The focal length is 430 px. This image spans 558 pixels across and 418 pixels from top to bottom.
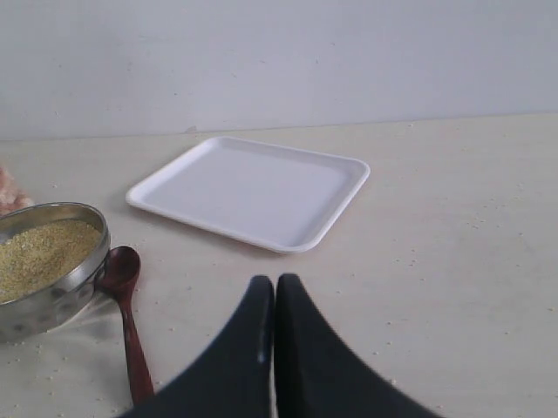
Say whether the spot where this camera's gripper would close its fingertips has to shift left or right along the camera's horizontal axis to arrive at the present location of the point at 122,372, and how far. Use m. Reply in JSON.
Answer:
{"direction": "left", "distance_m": 0.117}

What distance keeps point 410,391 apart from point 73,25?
62.9cm

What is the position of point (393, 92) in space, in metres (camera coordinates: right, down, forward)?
(0.172, -0.145, 0.639)

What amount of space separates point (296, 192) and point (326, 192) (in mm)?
36

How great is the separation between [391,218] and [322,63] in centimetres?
27.5

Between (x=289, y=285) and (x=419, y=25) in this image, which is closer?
(x=289, y=285)

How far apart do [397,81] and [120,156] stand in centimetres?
42.6

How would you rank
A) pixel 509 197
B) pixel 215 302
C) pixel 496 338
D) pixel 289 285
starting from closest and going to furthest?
pixel 289 285 < pixel 496 338 < pixel 215 302 < pixel 509 197

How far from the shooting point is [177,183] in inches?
22.17

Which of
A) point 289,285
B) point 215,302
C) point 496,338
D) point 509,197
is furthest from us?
point 509,197

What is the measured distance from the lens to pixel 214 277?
0.41m

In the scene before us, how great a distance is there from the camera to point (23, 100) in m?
0.70

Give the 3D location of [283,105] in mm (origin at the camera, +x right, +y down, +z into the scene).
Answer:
(10, -132, 666)

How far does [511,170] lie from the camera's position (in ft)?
1.69

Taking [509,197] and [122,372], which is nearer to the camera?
[122,372]

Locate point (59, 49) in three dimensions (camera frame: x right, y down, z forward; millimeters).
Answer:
(-324, -211, 647)

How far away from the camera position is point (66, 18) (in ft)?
2.03

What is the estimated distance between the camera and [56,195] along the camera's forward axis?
572mm

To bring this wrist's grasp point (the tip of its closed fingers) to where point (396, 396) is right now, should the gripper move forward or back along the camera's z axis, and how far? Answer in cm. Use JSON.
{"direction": "back", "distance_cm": 5.4}

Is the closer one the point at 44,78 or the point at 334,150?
the point at 334,150

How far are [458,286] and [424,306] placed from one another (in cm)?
3.9

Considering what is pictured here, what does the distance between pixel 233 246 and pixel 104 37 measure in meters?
0.40

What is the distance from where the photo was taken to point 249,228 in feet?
1.52

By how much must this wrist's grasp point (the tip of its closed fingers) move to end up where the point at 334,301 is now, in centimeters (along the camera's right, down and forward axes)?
(4.9, 6.3, 24.8)

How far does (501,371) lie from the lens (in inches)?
11.83

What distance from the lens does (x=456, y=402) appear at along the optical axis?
0.28 meters

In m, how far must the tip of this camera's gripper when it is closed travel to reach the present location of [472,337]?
0.27
